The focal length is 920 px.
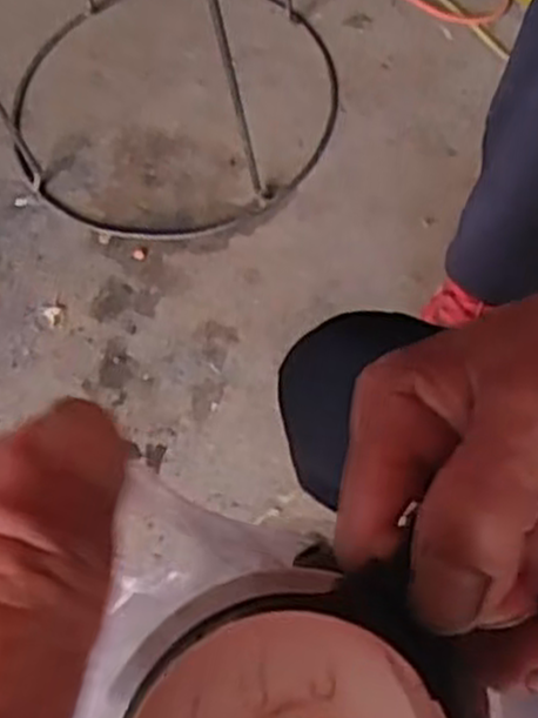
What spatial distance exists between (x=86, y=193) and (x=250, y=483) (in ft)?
1.270

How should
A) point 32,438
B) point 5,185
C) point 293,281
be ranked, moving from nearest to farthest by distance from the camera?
point 32,438, point 293,281, point 5,185

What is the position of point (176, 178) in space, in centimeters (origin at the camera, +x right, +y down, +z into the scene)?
(-10.3, -20.5, 103.3)

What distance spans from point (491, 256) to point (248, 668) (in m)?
0.714

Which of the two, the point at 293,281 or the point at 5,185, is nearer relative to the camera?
the point at 293,281

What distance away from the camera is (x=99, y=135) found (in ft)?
3.487

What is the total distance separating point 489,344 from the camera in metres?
0.213

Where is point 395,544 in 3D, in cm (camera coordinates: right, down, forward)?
(2.8, 4.0, 20.5)

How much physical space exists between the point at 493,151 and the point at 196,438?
0.391 metres

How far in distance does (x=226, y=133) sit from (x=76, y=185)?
17.8cm

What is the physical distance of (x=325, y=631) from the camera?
154mm

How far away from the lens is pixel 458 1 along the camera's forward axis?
107.9cm

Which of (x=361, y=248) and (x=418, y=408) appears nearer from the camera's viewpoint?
(x=418, y=408)

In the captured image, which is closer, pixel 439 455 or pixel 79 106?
pixel 439 455

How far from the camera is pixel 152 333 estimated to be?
95.8cm

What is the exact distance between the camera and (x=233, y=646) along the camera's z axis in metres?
0.153

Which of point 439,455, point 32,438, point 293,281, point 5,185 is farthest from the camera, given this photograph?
point 5,185

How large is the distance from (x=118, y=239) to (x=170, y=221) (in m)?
0.062

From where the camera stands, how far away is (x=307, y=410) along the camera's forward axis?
0.500m

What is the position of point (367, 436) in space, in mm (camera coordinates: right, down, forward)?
(23, 17, 214)

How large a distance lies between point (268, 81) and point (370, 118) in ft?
0.421

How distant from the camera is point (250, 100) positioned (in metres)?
1.034

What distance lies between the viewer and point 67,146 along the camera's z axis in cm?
106.6
